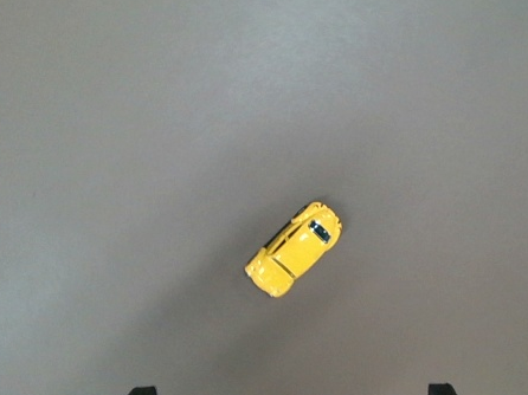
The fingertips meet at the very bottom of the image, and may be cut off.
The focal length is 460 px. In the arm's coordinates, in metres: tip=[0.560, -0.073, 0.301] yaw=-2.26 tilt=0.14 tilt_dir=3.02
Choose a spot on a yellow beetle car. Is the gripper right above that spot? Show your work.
Yellow beetle car: pixel (311, 234)
Going straight down, the gripper lands at: (288, 211)
Gap right in the image: about 0.022 m
Gap up in the image: about -0.018 m
Image right, in the arm's axes = (cos(yaw), sin(yaw)) = (cos(-2.26), sin(-2.26)) = (-0.636, -0.772)
Image up, in the arm's axes = (-sin(yaw), cos(yaw)) = (0.772, -0.636)
Move = gap right * image right + gap up * image up = 0.022 * (-0.636, -0.772) + (-0.018) * (0.772, -0.636) = (-0.028, -0.006) m
Target = tip + move = (0.560, -0.073) + (-0.028, -0.006) = (0.532, -0.079) m
Distance to move = sqrt((-0.028)^2 + (-0.006)^2) = 0.029 m
Lined up (within 0.02 m)? 0.029 >= 0.02, so no
